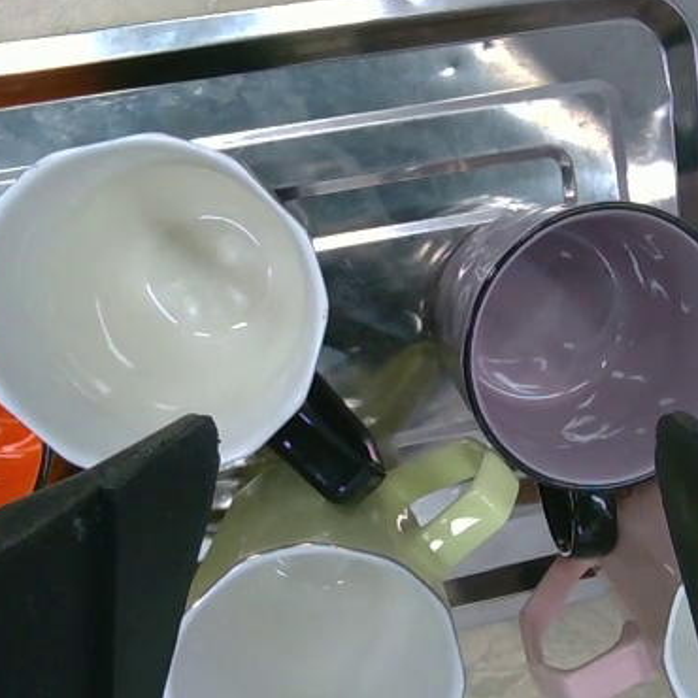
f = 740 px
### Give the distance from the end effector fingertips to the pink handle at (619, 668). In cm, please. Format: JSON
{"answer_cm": 13.1}

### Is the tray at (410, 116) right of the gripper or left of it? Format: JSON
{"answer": "left"}

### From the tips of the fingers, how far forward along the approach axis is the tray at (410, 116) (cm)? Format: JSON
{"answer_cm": 16.9}

